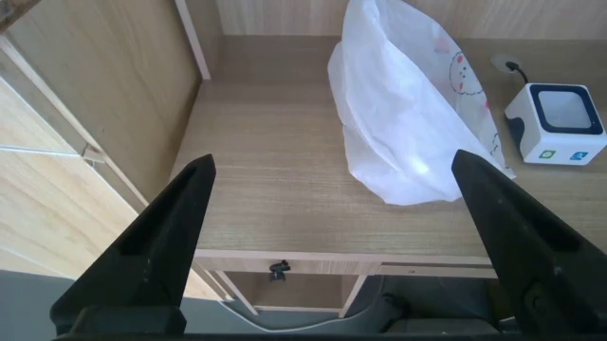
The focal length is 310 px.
Input: Which is closer: the bag near (408, 104), the scanner near (560, 123)?
Output: bag
Input: Roughly how far is the bag near (408, 104) from the scanner near (560, 123) in the actual scene (millimeters)?
Output: 252
Input: what is distance of pixel (424, 232) to the camera
I need it in millimeters.
Output: 421
Input: Depth reading at pixel (72, 48) (millimeters)?
Output: 314
Input: Identify whichever of pixel (237, 14) and pixel (417, 113) lies farther from the camera.
Output: pixel (237, 14)
Input: Depth reading at pixel (535, 305) (millimeters)?
Output: 82
Input: Checking: how far is pixel (119, 116) from my camera right now (millimeters)?
Output: 394
